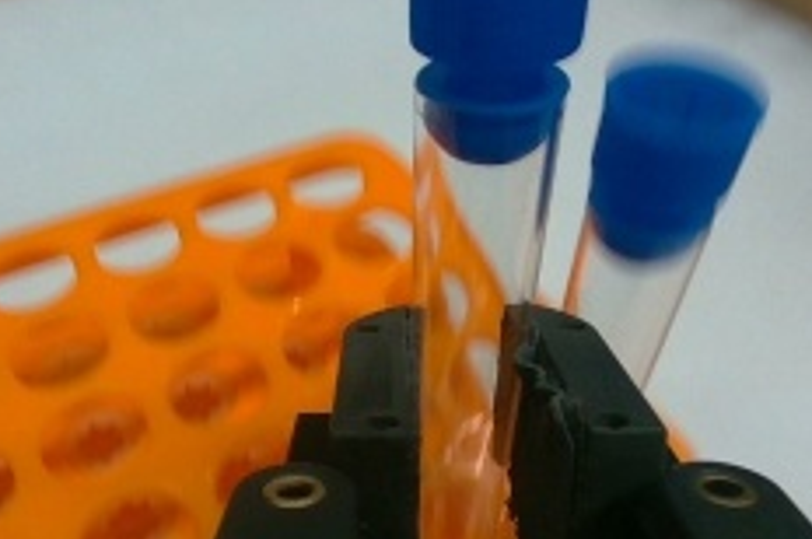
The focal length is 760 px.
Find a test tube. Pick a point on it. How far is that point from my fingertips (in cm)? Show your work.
Where the fingertips would meet: pixel (456, 398), depth: about 11.4 cm
Test tube: pixel (684, 99), depth: about 6.8 cm
Ahead = object depth - fingertip depth = 6.8 - 11.4 = -4.6 cm
Right of the fingertips: about 1.7 cm
Down from the fingertips: about -3.0 cm
Total distance = sqrt(ahead^2 + right^2 + down^2) = sqrt((-4.6)^2 + 1.7^2 + (-3.0)^2) = 5.7 cm
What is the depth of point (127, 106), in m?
0.287
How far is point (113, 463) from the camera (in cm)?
12.8
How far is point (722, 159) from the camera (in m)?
0.066
